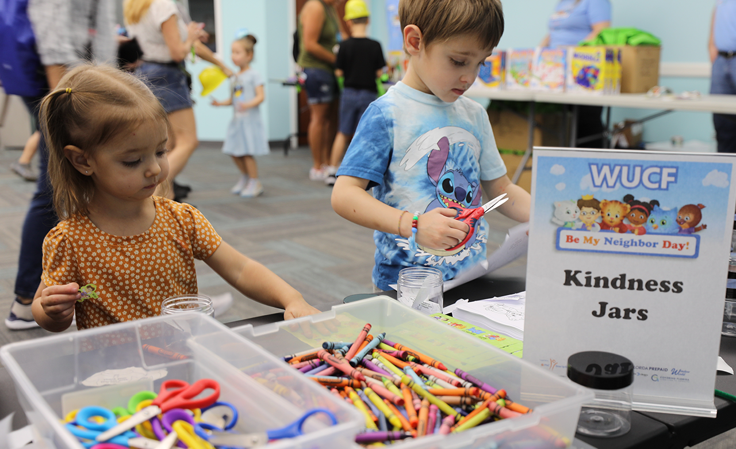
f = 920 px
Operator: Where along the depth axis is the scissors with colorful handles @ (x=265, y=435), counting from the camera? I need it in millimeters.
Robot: About 787 millimeters from the camera.
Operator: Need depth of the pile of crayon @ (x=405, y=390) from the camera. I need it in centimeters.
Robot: Its depth is about 89.1 centimeters.
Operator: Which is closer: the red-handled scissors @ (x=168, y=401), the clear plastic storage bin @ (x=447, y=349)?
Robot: It looks like the red-handled scissors is nearer.
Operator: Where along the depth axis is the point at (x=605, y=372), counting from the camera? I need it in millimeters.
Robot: Roughly 890 millimeters.
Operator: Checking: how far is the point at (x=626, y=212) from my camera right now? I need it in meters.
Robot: Somewhere near 0.921 meters.
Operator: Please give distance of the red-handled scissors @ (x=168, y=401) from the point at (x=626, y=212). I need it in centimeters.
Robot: That's roughly 47.8 centimeters.
